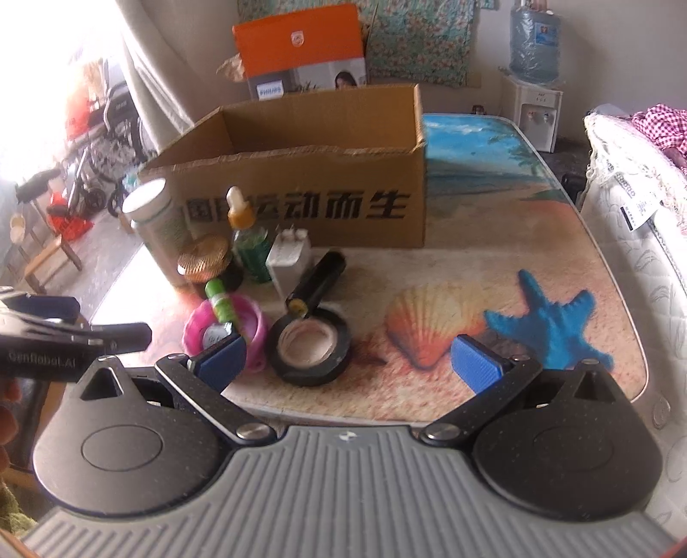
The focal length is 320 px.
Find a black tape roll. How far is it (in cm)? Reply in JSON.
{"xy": [316, 374], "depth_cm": 22.8}
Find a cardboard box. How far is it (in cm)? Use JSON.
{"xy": [330, 163], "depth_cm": 26.1}
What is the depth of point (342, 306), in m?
0.29
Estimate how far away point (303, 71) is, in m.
1.00
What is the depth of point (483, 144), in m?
0.49
